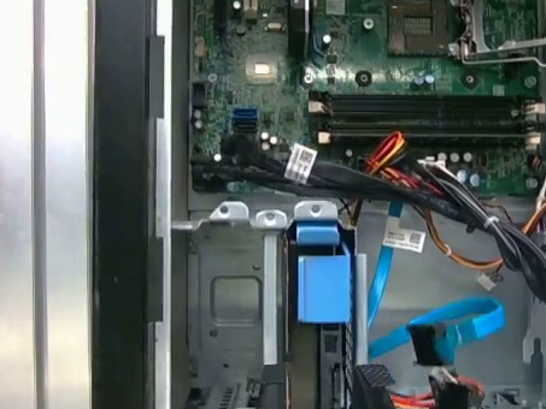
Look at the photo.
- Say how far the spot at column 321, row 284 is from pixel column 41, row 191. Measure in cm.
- 25cm
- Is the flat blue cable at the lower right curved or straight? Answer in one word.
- Curved
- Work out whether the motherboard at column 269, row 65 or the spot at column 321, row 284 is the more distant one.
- the motherboard
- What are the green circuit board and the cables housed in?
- They are inside a grey metal computer case.
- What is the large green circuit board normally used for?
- It connects a computer's parts so they can work together.
